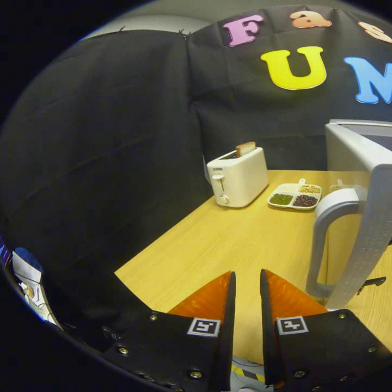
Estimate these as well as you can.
1. The wooden table at <221, 245> nearer to the lens than the white toaster at <237, 177>?
Yes.
2. The surface at <236, 152> farther than the surface at <222, 305> by in centimetres? Digits only.
45.8
3. is the surface at <238, 110> closer than 100 centimeters to the camera
Yes.
4. Could you tell me how far apart the wooden table at <221, 245> and the surface at <375, 254> really are in centimetres? Digits only.
35.1
5. does the surface at <226, 320> sit further than 3.3 centimeters away from the lens
Yes.
